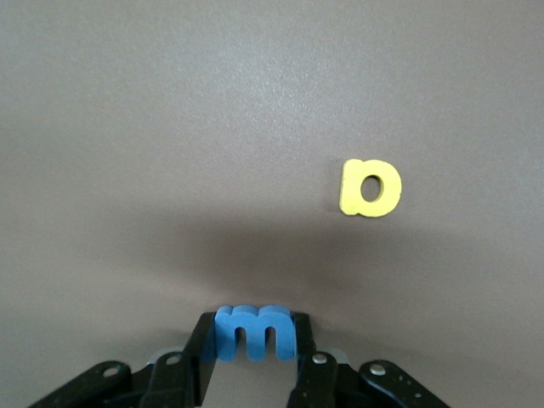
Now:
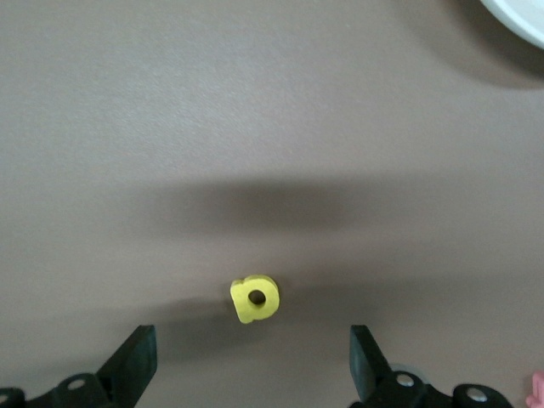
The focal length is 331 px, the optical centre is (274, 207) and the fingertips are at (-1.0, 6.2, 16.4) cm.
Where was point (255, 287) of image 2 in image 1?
[375, 171]
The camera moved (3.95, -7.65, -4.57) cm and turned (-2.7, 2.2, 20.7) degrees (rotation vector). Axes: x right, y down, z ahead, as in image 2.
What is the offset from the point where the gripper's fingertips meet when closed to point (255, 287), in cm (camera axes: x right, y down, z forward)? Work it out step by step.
Match in image 1: (375, 171)
Lens distortion: small
Corrected for the turn = (375, 171) rotated by (2.7, -2.2, -20.7) degrees = (340, 125)
Parallax in y = 125 - 287 = -162 px
Pixels from centre = 125 - 207 = -82 px
Depth = (focal length * move down - pixels from centre * move ahead) / parallax = (331 * (-7.65) - (-82) * (-4.57)) / (-162) = (-2532.15 - 374.74) / (-162) = -2906.89 / (-162) = 17.9 cm
Right of the camera = (x - centre x) * depth / focal length = (255 - 274) * 17.9 / 331 = -1.0 cm
Down from the camera = (y - centre y) * depth / focal length = (287 - 207) * 17.9 / 331 = 4.3 cm
Offset = (right, down, depth) - fingertips = (-1.0, 4.3, 17.9) - (-1.0, 6.2, 16.4) = (0.0, -1.9, 1.5) cm
Is that point where the fingertips would close? no
